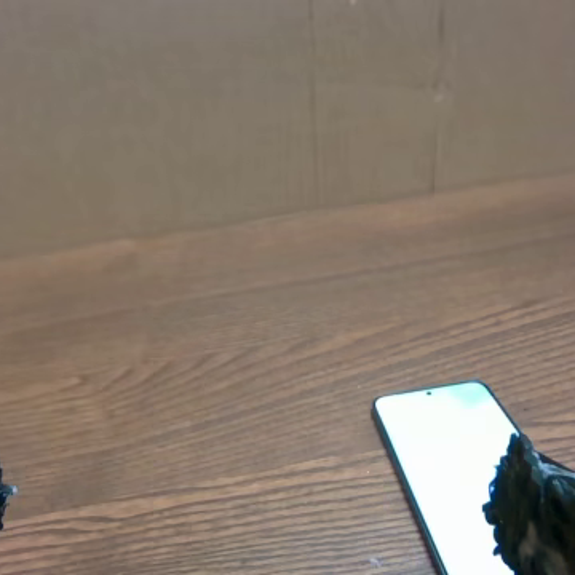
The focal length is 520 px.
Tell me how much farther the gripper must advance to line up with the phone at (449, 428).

Still 16.7 cm.

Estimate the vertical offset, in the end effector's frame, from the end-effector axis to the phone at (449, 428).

Move 13.6 cm down.

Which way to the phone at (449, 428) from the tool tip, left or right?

Right.

